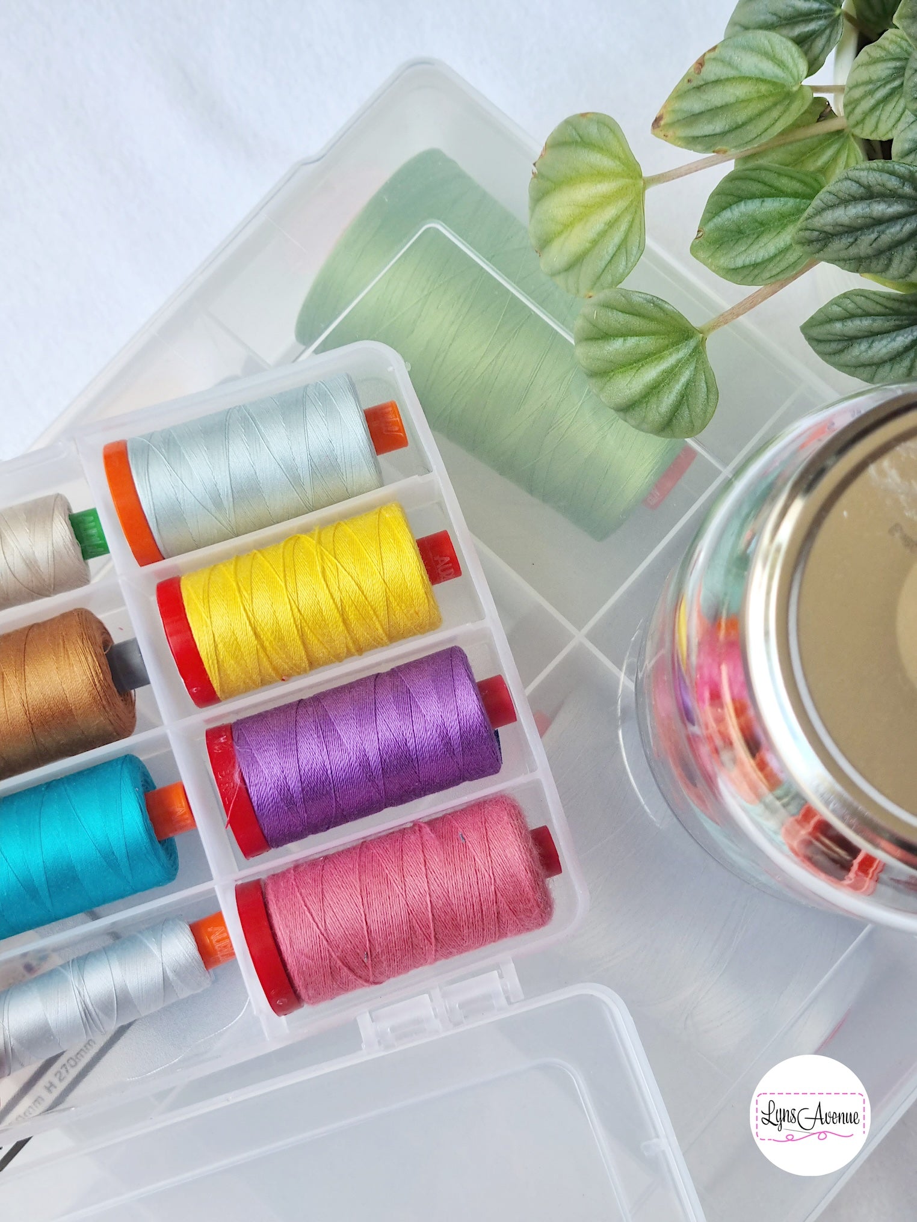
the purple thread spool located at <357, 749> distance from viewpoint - 32.3 centimeters
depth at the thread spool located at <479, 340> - 34.9 centimeters
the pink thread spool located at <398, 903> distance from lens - 31.9 centimeters
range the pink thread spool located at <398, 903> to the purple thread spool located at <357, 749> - 3.5 centimeters
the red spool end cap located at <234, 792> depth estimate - 32.2 centimeters
